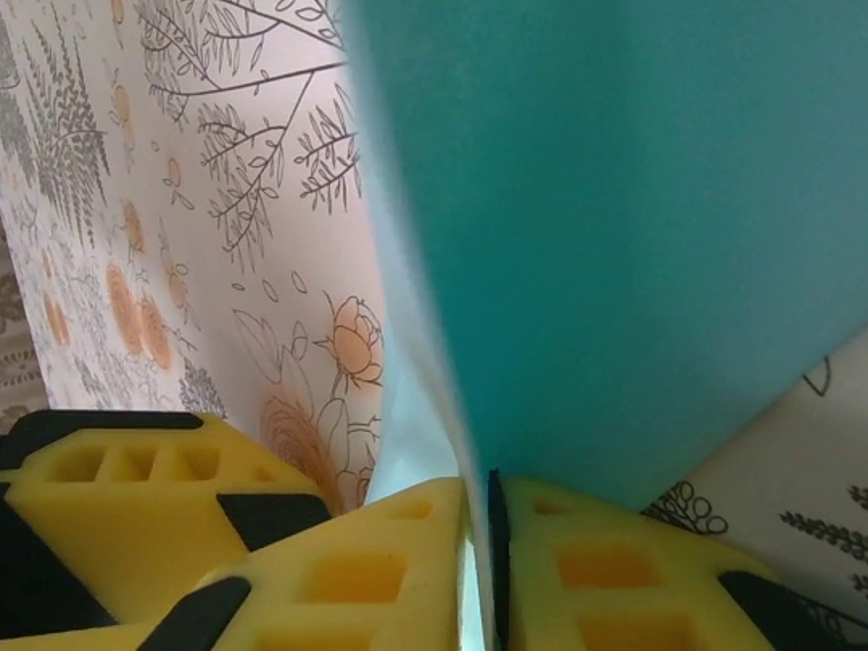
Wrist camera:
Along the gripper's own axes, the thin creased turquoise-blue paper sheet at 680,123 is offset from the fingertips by 18 millimetres to the right, 59 millimetres up and 10 millimetres back.
